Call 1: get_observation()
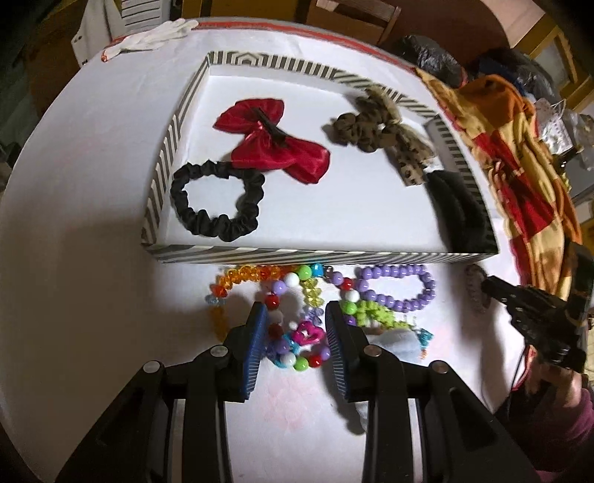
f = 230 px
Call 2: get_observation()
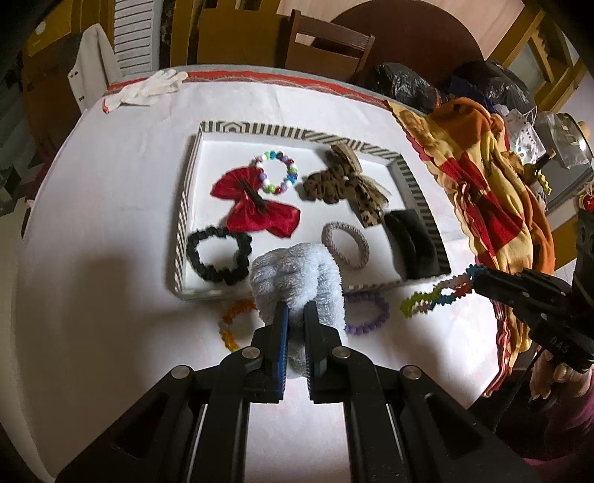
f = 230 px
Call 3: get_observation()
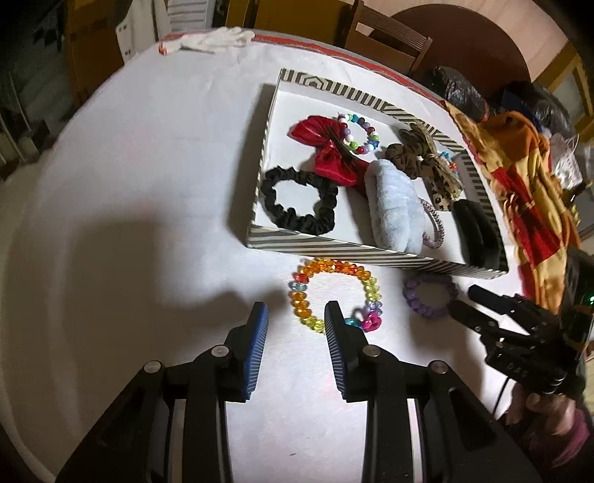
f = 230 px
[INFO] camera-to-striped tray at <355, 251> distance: 15.5 cm
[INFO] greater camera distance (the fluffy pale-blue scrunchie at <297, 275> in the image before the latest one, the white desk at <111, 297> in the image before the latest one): the white desk
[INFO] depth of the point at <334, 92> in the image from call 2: 47.4 cm
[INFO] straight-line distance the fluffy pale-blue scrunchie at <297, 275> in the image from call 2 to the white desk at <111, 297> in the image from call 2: 19.1 cm
